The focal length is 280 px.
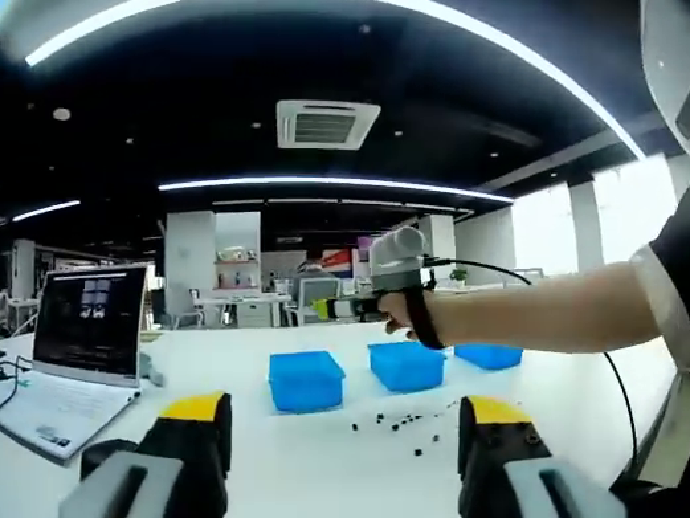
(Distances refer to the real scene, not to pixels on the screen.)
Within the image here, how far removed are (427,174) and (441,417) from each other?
4.239 metres

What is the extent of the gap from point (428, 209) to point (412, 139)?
2239 millimetres

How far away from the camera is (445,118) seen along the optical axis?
8.509 feet

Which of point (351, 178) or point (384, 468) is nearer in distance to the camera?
point (384, 468)

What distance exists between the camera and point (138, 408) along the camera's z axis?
0.310 m

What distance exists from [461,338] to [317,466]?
210 millimetres

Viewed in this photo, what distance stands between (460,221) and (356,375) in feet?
17.905

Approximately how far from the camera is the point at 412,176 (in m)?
4.236

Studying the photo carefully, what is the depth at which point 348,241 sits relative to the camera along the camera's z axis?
5019 mm

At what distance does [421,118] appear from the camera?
2610 millimetres

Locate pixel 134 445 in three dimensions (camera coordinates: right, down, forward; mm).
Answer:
(-242, 212, 196)

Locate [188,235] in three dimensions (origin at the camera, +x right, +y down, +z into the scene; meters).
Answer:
(-2.806, -0.455, 4.459)

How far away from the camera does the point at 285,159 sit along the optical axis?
11.291ft

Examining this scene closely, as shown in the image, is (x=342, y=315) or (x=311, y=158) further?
(x=311, y=158)

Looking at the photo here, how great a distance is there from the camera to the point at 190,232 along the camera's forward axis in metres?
4.468

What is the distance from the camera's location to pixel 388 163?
12.256 ft

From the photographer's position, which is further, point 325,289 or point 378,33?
point 325,289
